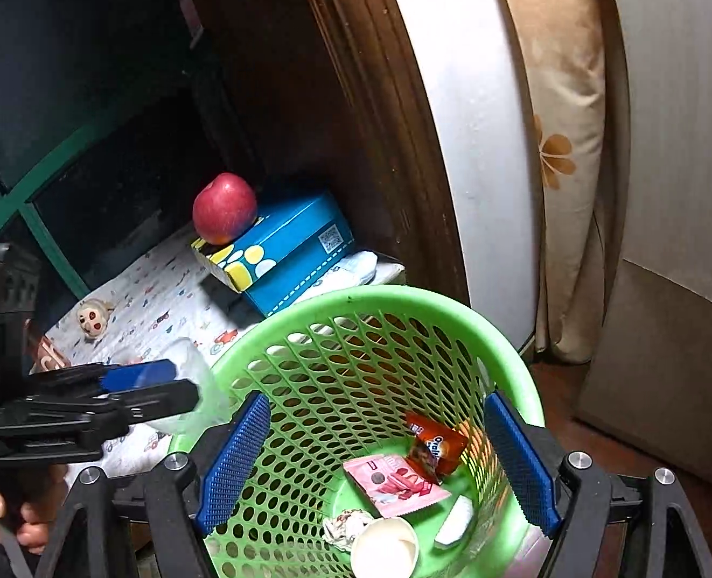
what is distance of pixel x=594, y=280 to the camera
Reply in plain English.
The camera is separated from pixel x=594, y=280 by 61.3cm.
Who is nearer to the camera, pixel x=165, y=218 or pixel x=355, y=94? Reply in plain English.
Of pixel x=165, y=218 and pixel x=355, y=94, the shallower in depth is pixel x=355, y=94.
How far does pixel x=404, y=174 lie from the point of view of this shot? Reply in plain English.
The estimated depth of pixel x=404, y=174 from the camera is 32.4cm.
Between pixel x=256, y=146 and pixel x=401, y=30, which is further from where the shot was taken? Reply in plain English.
Between pixel x=401, y=30 and pixel x=256, y=146, the more distant from the lens is pixel x=256, y=146.
